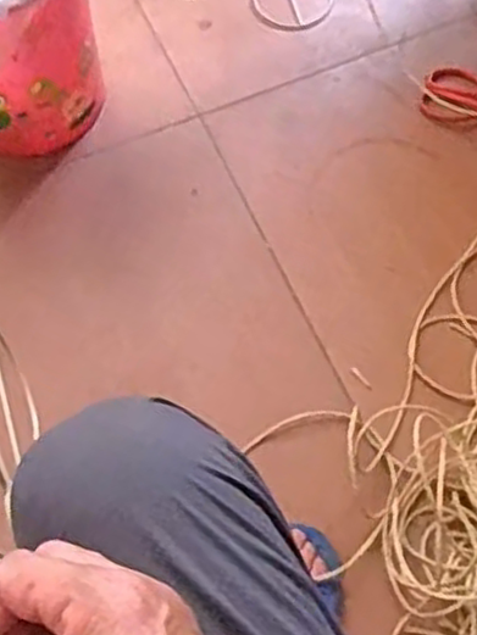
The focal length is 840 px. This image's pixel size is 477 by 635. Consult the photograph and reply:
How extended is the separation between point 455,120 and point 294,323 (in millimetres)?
343

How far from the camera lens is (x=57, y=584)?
31.4 cm

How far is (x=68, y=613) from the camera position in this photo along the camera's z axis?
0.305 m

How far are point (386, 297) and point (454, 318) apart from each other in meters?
0.083

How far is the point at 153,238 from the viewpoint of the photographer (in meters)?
1.027

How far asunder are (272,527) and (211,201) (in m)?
0.666

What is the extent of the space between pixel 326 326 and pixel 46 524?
2.015 ft

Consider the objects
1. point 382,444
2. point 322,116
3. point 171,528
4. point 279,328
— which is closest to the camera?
point 171,528

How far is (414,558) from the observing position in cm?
83.4

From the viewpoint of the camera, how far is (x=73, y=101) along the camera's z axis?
103.4cm

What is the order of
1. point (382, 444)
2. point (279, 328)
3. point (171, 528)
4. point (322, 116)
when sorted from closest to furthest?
point (171, 528), point (382, 444), point (279, 328), point (322, 116)

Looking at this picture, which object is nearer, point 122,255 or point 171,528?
point 171,528

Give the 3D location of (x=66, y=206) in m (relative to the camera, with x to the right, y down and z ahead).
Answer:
(-0.206, -0.134, 1.036)

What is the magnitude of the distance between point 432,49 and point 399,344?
1.409 feet

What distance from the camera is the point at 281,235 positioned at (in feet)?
3.362

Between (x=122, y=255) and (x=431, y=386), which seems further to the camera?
(x=122, y=255)

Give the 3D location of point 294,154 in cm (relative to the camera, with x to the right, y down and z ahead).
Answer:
(7.4, -20.8, 107.6)

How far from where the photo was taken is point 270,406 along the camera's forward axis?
93.9cm

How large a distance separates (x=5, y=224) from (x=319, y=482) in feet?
1.574

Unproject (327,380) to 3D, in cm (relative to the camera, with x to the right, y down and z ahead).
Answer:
(10.2, 7.2, 94.1)

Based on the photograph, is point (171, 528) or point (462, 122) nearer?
point (171, 528)

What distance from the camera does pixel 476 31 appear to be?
1.120m

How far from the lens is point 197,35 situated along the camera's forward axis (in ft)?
3.776
